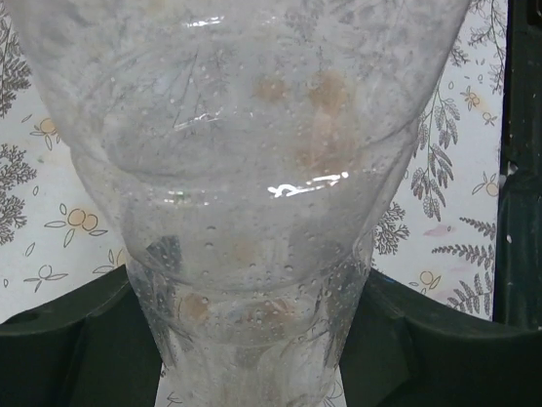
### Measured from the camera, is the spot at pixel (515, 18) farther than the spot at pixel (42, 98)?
yes

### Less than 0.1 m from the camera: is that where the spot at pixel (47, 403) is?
yes

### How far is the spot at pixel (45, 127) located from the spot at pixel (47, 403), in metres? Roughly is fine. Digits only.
0.20

